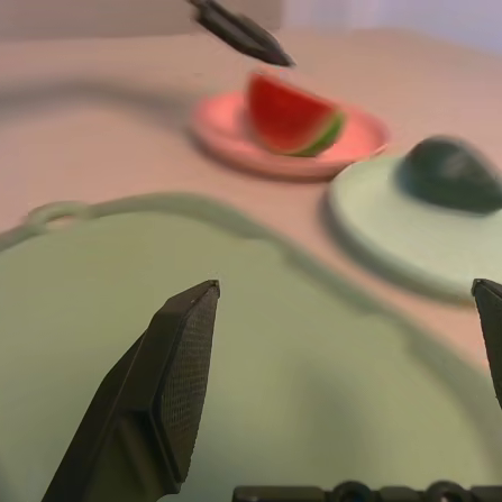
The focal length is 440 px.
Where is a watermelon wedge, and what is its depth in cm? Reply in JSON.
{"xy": [294, 122], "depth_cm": 38.2}
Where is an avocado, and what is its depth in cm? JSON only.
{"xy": [448, 174], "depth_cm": 34.0}
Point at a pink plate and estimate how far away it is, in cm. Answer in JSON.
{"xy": [219, 117], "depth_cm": 44.2}
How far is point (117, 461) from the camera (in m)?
0.074
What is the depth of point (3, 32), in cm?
65.5
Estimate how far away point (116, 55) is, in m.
0.595
